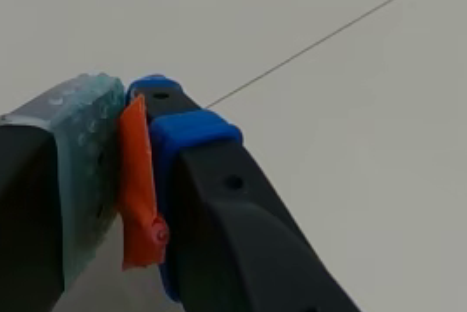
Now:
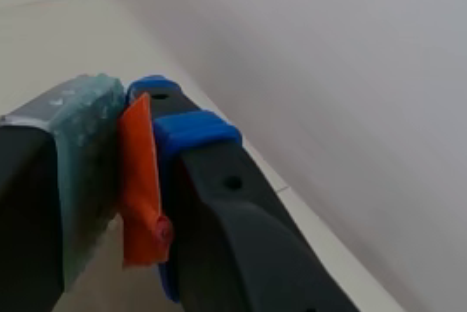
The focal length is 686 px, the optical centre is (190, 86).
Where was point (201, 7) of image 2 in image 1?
out of view
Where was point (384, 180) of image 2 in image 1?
out of view
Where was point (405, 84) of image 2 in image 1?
out of view
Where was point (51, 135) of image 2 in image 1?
on the gripper
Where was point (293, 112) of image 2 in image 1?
out of view
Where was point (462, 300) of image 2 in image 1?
out of view
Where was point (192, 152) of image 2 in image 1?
on the gripper
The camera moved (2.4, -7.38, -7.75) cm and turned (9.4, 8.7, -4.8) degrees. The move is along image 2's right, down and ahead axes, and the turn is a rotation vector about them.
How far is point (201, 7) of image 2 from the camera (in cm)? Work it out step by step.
Match in image 1: out of view, so can't triangulate
Depth by eye ~ 75.0 cm
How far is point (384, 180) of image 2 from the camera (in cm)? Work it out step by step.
Match in image 1: out of view, so can't triangulate
Depth by eye ~ 65.6 cm
